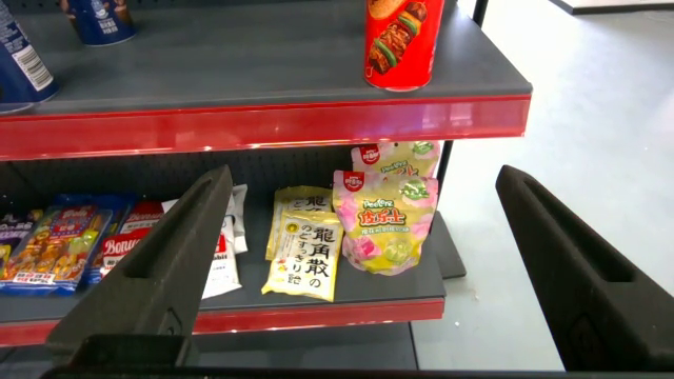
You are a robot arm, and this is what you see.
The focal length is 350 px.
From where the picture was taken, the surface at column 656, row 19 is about 2.95 m away.
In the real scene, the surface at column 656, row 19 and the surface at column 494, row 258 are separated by 3.15 m, point to point.
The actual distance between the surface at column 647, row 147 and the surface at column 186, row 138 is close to 2.31 m.
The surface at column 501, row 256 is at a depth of 1.33 m.
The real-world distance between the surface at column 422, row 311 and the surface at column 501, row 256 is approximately 0.82 m.
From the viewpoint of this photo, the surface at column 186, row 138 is 0.32 m away.
